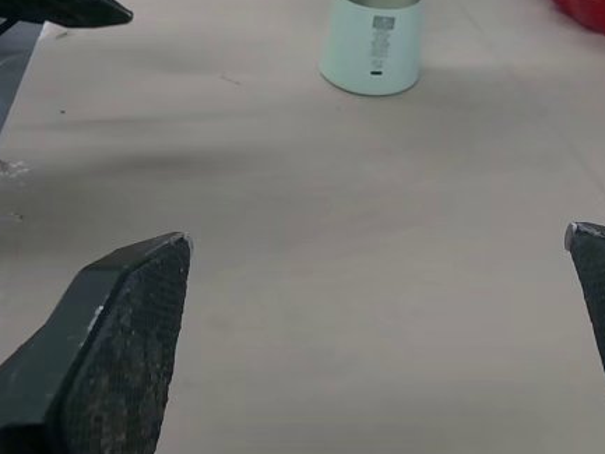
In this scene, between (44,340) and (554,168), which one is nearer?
(44,340)

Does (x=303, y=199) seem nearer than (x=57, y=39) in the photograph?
Yes

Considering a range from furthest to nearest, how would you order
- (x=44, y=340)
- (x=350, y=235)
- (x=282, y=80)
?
(x=282, y=80)
(x=350, y=235)
(x=44, y=340)

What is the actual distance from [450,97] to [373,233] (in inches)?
6.38

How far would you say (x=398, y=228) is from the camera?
1.017ft

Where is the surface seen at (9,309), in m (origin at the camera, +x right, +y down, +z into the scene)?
(-0.140, 0.039, 0.273)

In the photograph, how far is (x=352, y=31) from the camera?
374 millimetres

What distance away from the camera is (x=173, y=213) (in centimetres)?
31.9

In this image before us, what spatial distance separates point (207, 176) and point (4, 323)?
13.4 centimetres

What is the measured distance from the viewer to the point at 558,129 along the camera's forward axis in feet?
1.265

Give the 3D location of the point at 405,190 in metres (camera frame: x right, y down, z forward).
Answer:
(0.064, -0.022, 0.334)

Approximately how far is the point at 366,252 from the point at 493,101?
193 mm

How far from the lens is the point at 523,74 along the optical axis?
44.2 centimetres

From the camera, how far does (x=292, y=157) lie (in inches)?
14.03

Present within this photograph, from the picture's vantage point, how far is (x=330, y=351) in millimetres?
256

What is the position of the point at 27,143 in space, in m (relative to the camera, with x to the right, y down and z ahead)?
(-0.175, -0.054, 0.358)

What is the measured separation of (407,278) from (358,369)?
59 mm

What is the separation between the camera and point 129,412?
7.3cm

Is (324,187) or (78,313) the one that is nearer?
(78,313)

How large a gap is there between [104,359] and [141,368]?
0.011 meters

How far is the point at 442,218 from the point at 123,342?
26.6cm

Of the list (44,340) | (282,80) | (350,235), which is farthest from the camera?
(282,80)

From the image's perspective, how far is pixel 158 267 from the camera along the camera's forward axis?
87mm
